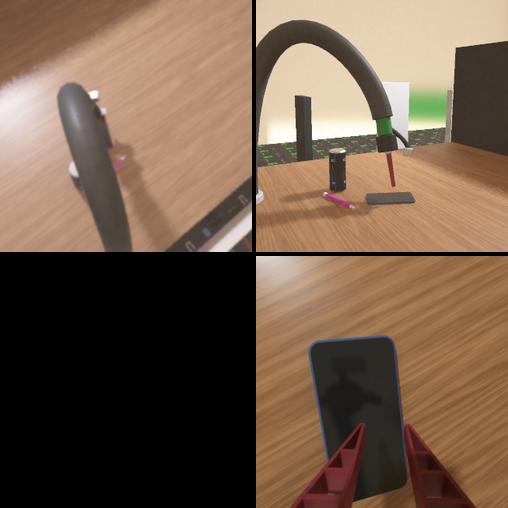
When you look at this picture and think about how far things are from the camera, which would you say is nearer, the surface at x=496, y=474 or the surface at x=376, y=314? Reply in plain English.

The nearer one is the surface at x=376, y=314.

When you look at this picture and think about how far things are from the camera, which would you say is nearer, the surface at x=443, y=430 or the surface at x=318, y=277? Reply in plain English.

The nearer one is the surface at x=318, y=277.

When you look at this picture and think about how far things are from the camera, which would you say is nearer, the surface at x=500, y=380 or the phone at x=362, y=397? Reply in plain English.

The nearer one is the phone at x=362, y=397.

What's the depth to the surface at x=414, y=364? Reply in plain English.

I'd estimate 138mm.

Is the surface at x=279, y=478 more than 200mm from where the picture was taken? (Y/N)

N

Estimate the distance that separates the phone at x=362, y=397 and the surface at x=443, y=430. Reply in plain English.

Somewhere around 92mm.

